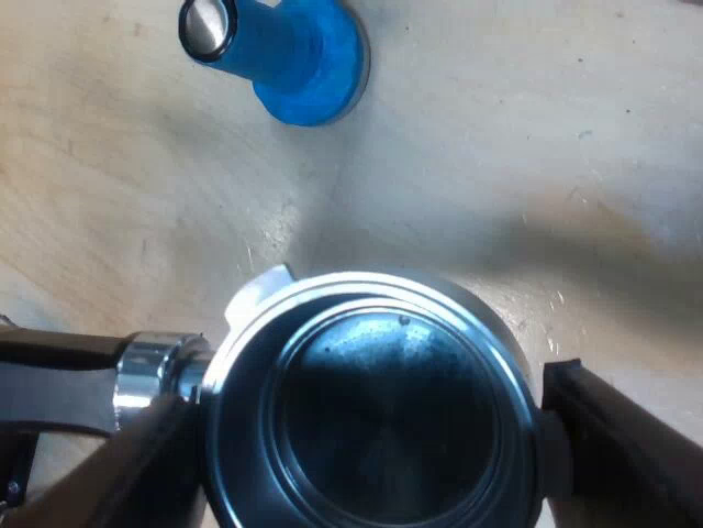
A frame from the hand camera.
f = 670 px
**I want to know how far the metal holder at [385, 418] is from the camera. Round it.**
About 0.13m.

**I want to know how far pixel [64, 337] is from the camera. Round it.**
About 0.16m.

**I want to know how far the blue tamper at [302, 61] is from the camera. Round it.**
About 0.25m.

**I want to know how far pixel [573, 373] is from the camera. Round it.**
About 0.11m.

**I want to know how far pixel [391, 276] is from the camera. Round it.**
About 0.11m.

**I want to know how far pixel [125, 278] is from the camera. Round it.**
About 0.34m.

